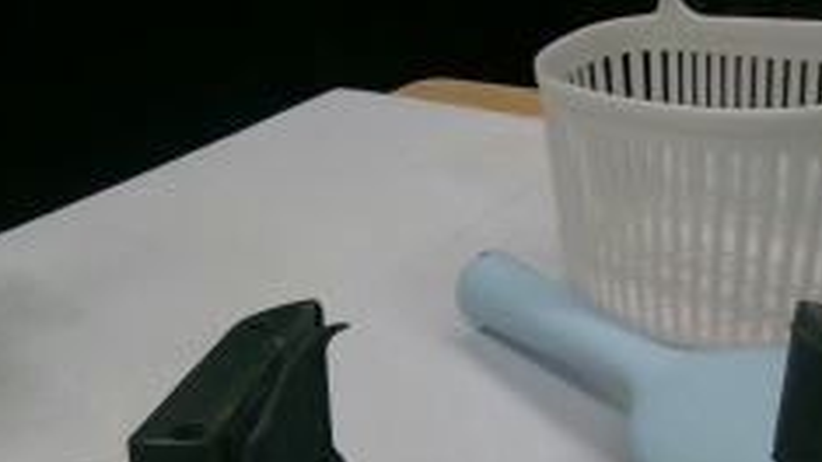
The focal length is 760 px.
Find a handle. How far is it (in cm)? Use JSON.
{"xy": [519, 306], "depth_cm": 27.4}
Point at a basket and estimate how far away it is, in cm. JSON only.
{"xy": [736, 127], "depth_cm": 21.8}
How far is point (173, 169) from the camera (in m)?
0.518
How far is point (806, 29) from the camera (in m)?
0.276
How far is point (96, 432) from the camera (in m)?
0.287
